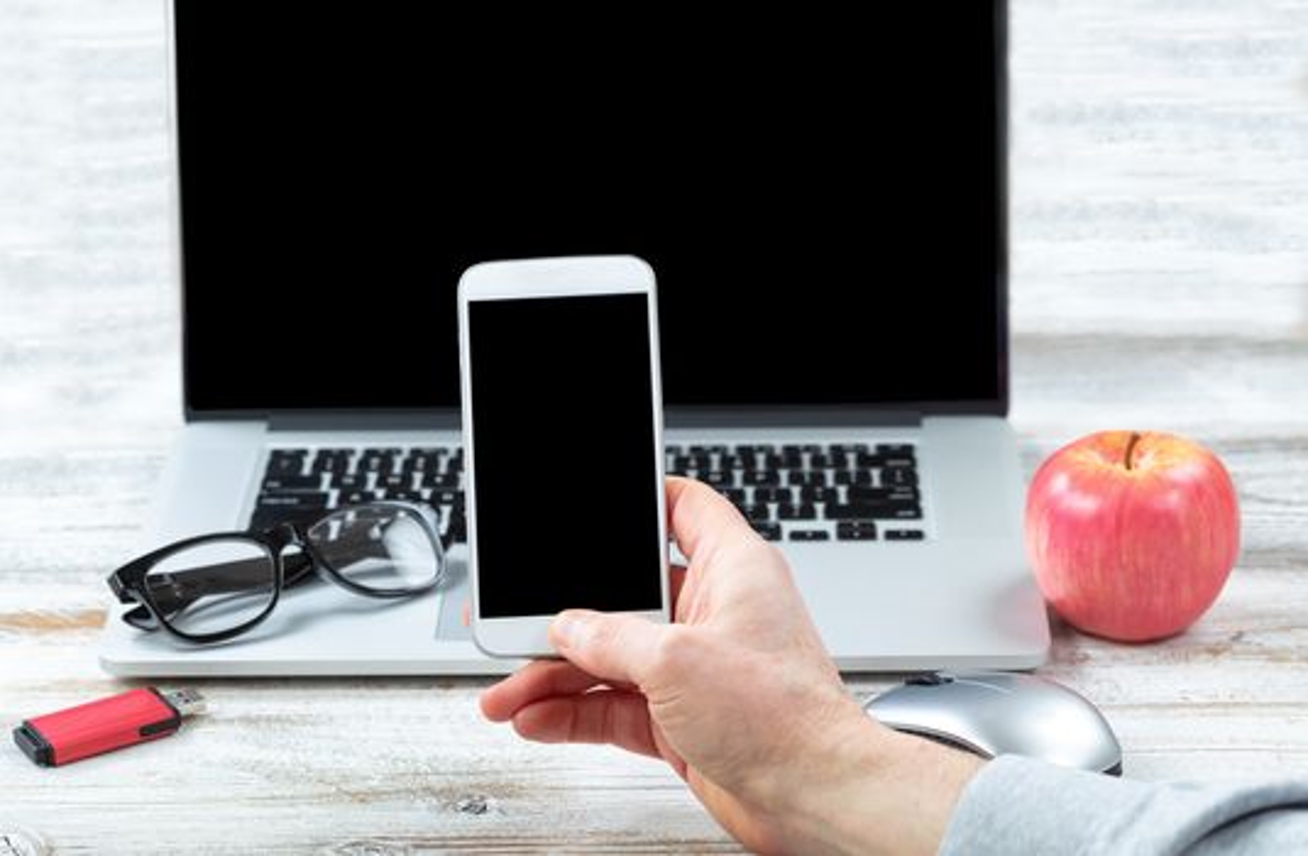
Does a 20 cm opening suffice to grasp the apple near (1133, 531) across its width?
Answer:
yes
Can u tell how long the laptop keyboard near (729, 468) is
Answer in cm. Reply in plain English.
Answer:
In real life, the laptop keyboard near (729, 468) is about 27.3 cm long.
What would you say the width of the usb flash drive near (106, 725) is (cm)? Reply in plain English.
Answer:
The usb flash drive near (106, 725) measures 1.8 cm across.
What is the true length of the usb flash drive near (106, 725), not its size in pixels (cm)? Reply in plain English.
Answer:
The real-world length of the usb flash drive near (106, 725) comes to approximately 6.9 cm.
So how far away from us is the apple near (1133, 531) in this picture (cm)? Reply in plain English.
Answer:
The apple near (1133, 531) has a depth from the camera of 120.4 cm.
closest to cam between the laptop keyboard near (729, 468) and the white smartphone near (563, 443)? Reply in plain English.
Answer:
Of the laptop keyboard near (729, 468) and the white smartphone near (563, 443), the camera is closer to the white smartphone.
